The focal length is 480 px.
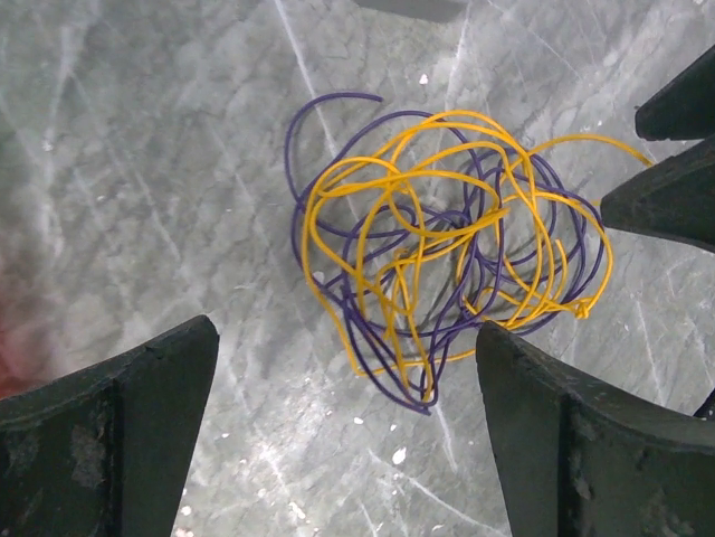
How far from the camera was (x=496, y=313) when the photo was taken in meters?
0.233

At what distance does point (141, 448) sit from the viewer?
10.0cm

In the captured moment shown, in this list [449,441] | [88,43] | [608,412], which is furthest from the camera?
[449,441]

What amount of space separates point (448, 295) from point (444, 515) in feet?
0.366

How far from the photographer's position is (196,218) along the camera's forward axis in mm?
190

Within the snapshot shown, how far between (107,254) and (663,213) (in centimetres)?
19.3

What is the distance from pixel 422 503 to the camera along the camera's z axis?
23.5cm

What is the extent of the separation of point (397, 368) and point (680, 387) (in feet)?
0.587

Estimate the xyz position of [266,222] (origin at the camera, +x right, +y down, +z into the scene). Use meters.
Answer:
(-0.037, -0.019, 0.198)

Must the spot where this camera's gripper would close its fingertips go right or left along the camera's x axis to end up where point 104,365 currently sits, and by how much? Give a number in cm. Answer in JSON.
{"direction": "left", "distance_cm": 5.1}

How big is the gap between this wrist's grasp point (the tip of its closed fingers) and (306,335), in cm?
6.2

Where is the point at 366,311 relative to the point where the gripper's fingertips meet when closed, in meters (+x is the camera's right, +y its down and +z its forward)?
(0.008, 0.001, 0.066)

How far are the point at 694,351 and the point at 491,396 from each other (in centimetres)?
21.5

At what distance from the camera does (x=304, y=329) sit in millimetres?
207

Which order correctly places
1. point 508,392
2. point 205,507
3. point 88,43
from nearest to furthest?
point 508,392
point 88,43
point 205,507

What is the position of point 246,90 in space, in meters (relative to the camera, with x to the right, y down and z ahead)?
(-0.043, -0.070, 0.189)

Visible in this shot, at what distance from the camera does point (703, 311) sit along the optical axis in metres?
0.272

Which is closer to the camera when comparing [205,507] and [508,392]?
[508,392]

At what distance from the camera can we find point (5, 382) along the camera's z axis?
178 mm

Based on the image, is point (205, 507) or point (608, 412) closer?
point (608, 412)

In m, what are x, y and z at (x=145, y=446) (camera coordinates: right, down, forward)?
(-0.045, 0.038, 0.102)

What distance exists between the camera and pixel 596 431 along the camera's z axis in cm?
7.2

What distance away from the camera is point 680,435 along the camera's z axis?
6.4cm

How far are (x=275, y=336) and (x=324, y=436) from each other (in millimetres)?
52

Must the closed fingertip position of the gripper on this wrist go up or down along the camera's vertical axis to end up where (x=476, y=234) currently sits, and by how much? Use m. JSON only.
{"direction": "up", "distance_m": 0.034}

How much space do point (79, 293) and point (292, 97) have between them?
0.364 ft

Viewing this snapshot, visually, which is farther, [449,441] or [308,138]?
[449,441]
